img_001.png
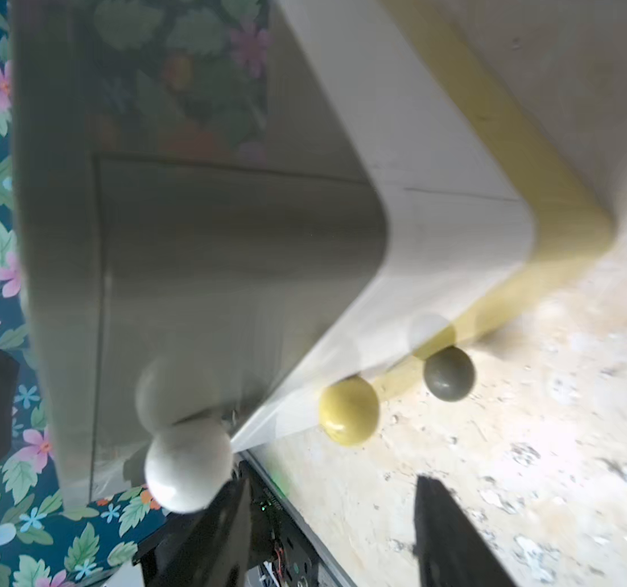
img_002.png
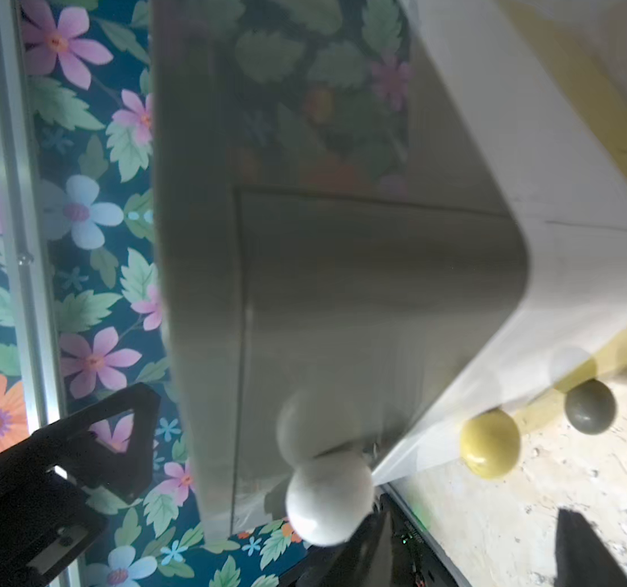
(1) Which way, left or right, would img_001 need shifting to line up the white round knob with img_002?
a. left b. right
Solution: b
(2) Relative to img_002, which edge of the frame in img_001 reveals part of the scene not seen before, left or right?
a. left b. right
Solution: b
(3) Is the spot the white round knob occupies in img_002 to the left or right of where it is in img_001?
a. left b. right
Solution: b
